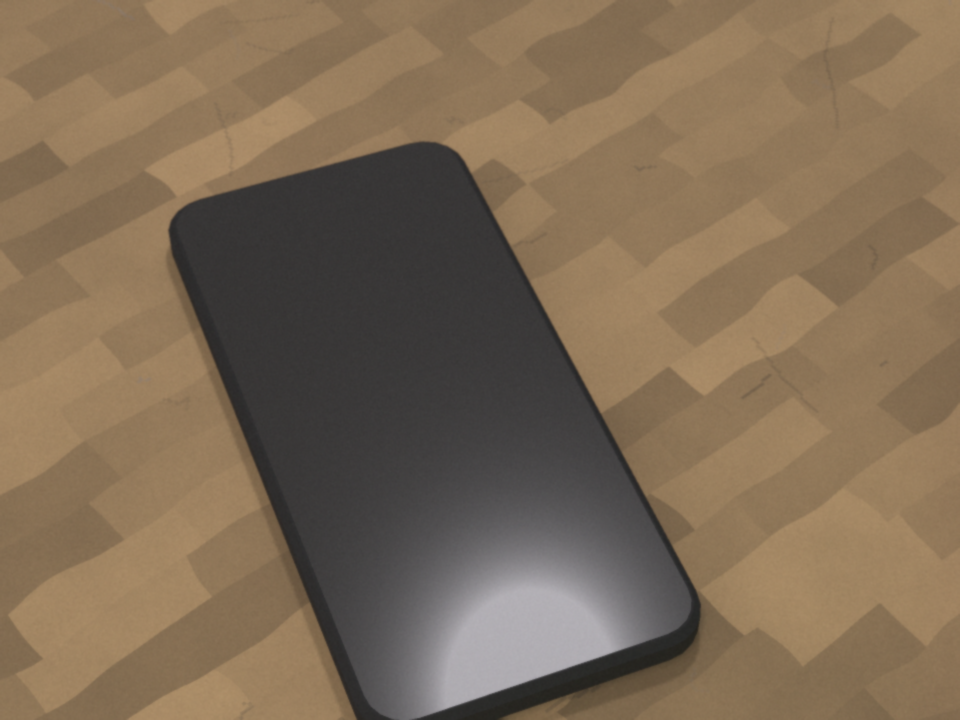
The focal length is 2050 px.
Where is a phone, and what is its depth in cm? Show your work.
Pixel: (428, 441)
Edge pixels: (268, 495), (578, 372)
Size in the image = √((578 - 268)² + (495 - 372)²) = 334 px
Actual size ≈ 7.1 cm
Distance from the camera = focal length · actual size / size in the image = 2050 · 7.1 / 334 = 43.6 cm
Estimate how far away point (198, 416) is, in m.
0.437
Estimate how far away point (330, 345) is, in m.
0.439
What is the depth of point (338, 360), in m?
0.436
